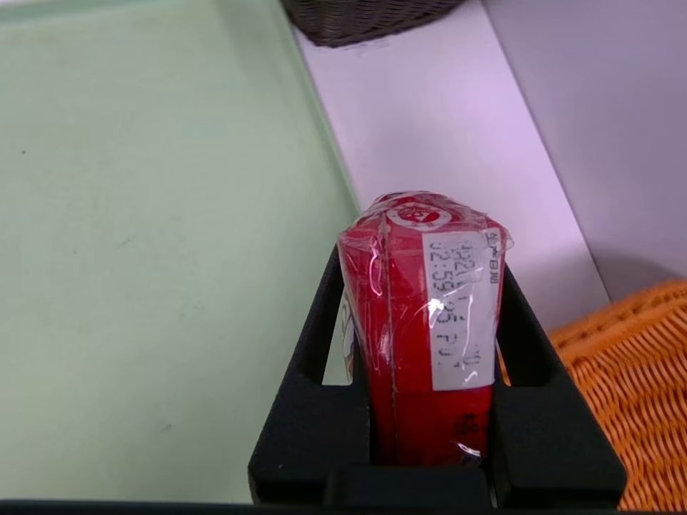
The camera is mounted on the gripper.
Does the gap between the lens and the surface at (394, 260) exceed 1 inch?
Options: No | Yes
Yes
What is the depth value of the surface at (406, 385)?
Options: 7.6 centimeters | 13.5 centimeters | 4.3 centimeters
7.6 centimeters
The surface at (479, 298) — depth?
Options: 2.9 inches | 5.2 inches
2.9 inches
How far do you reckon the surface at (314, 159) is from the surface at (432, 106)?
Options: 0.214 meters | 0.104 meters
0.104 meters
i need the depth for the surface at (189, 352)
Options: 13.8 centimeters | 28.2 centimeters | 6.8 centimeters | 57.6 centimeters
28.2 centimeters
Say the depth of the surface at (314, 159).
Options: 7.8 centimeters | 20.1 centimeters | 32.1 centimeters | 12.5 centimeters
32.1 centimeters
